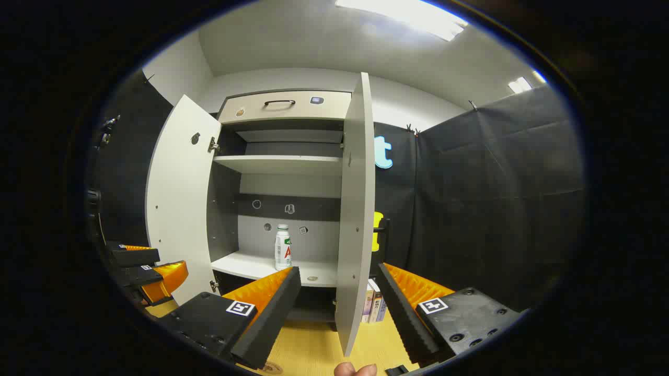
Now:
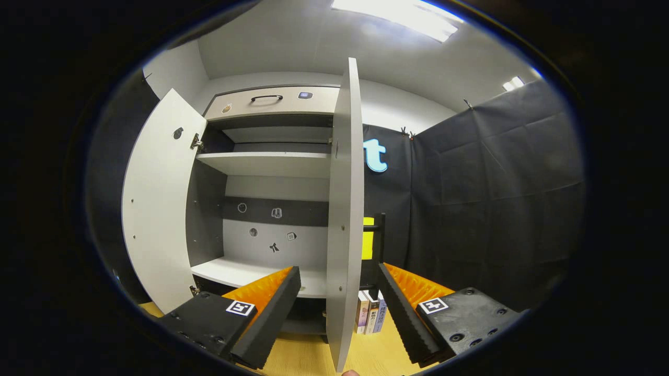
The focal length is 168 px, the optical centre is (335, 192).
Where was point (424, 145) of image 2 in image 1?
[428, 143]
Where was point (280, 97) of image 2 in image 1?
[293, 102]
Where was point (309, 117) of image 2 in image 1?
[321, 121]
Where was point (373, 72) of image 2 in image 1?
[378, 68]
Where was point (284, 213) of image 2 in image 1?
[296, 209]
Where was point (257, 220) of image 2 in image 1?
[271, 215]
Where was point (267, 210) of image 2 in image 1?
[280, 206]
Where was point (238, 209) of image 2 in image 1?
[252, 206]
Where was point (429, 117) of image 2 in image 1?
[434, 113]
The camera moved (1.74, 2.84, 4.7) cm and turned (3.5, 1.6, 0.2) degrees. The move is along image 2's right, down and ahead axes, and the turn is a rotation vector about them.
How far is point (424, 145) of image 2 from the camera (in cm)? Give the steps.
Same point in image 1: (428, 143)
Lens distortion: too large to triangulate
Depth by eye ≈ 81.9 cm
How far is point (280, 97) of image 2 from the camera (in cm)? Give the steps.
Same point in image 1: (293, 102)
Lens distortion: too large to triangulate
Depth by eye ≈ 39.4 cm
